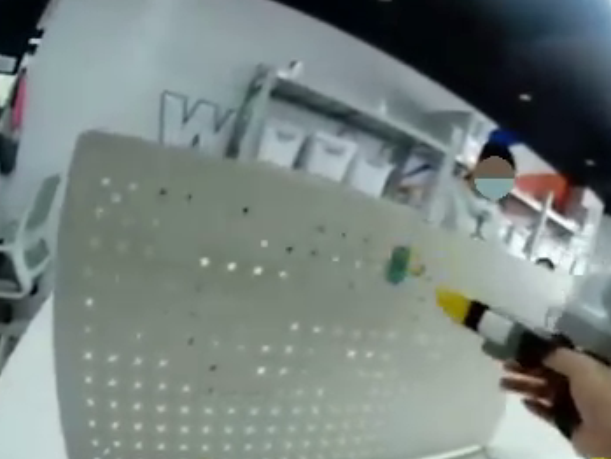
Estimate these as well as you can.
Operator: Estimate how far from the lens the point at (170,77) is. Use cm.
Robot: 247.6
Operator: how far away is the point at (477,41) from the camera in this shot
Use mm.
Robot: 2473
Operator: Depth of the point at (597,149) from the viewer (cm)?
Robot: 306.1
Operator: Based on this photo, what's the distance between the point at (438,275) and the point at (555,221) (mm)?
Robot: 4105
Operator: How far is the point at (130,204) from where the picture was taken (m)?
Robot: 0.294
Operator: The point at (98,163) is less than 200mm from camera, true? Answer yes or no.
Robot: no
